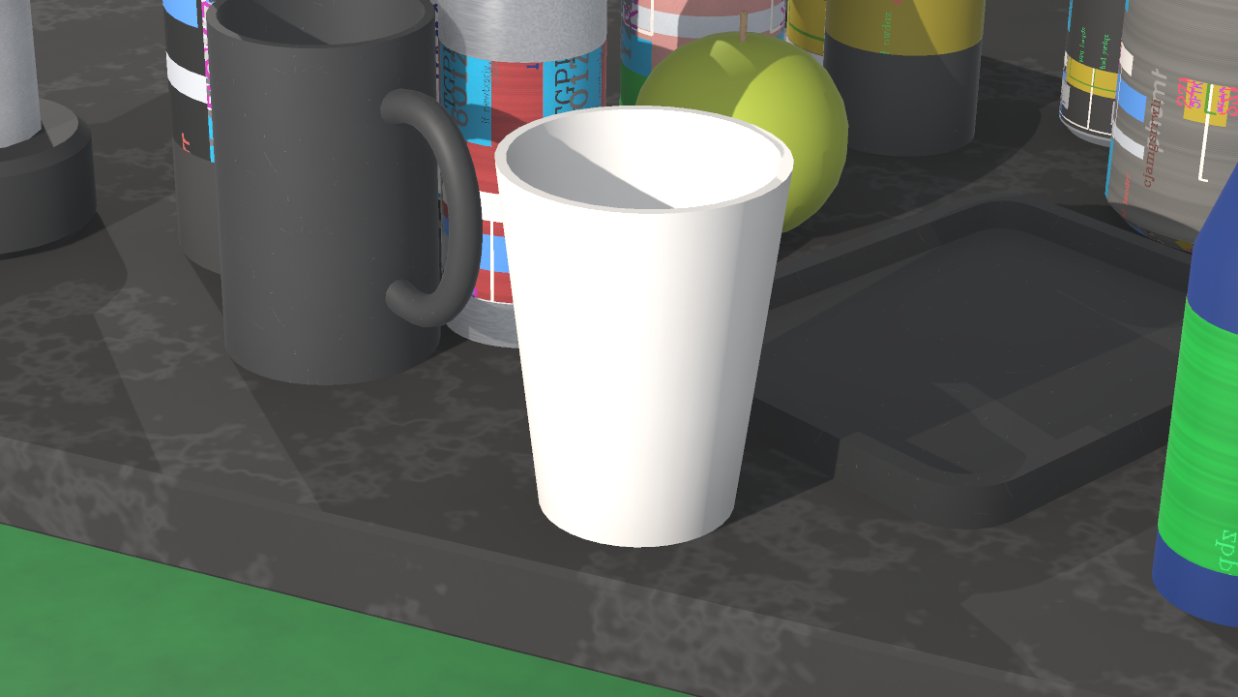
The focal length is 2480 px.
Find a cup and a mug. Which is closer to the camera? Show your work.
Cup: at (640, 310), depth ≈ 63.1 cm
Mug: at (336, 188), depth ≈ 72.9 cm
Depths: 63.1 < 72.9
Closer: cup
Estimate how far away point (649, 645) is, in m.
0.657
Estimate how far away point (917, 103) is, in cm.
93.0
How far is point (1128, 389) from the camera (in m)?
0.755
